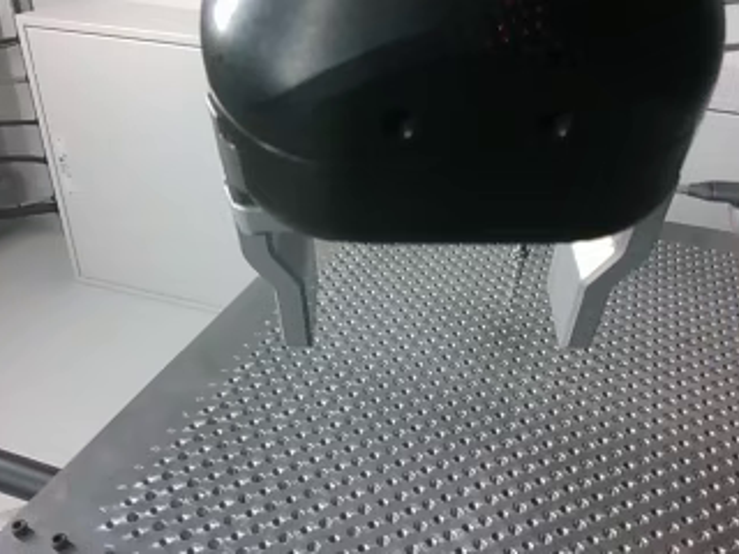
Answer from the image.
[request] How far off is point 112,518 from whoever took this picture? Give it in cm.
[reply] 46.3 centimeters
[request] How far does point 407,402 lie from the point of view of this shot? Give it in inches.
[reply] 22.5 inches
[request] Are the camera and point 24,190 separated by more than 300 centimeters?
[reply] nope
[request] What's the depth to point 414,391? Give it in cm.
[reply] 58.4 centimeters
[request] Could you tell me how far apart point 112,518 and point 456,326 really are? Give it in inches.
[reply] 13.6 inches
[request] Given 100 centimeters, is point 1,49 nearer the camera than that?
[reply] nope
